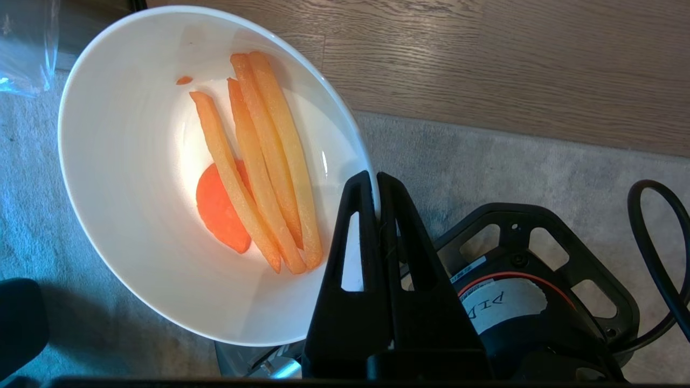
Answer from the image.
Give me the depth of the surface at x=251, y=228. Answer in inches. A rough figure will do. Answer: roughly 6 inches
Tell me whether the surface at x=603, y=117 is closer to the camera than the surface at x=240, y=314. Answer yes or no. Answer: no
Please compare the surface at x=652, y=364 and the surface at x=675, y=172 and say which is nearer to the camera. Answer: the surface at x=675, y=172
Judge whether the surface at x=365, y=74 lies more than 19 inches away from the camera. Answer yes or no. Answer: yes
what is distance of the surface at x=519, y=109 to the camera
Answer in inches. A rough figure will do. Answer: roughly 28 inches
